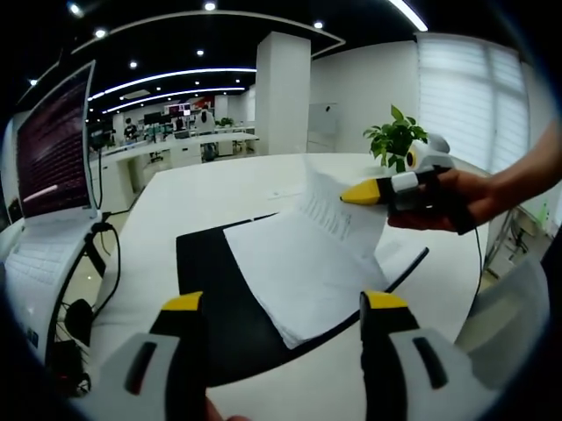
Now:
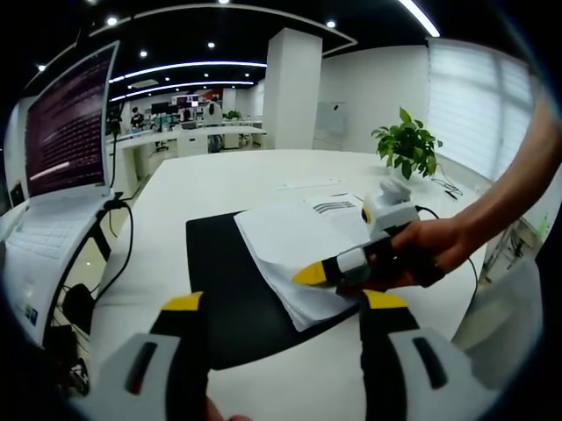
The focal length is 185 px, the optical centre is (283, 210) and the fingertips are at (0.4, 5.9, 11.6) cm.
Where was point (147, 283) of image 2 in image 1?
[140, 301]
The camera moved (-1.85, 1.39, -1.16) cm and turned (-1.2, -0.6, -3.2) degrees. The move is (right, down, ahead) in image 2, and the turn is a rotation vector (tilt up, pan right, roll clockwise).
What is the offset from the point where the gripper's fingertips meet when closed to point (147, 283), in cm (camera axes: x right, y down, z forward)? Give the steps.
In image 1: (140, 301)
Lens distortion: too large to triangulate
Depth by eye ≈ 21.9 cm
Right of the camera ≈ -21.7 cm
Down from the camera ≈ 11.7 cm
Offset = (right, down, depth) − fingertips = (-21.7, 11.7, 21.9) − (0.4, 5.9, 11.6) = (-22.1, 5.8, 10.3) cm
Would the fingertips close on that exact spot? no
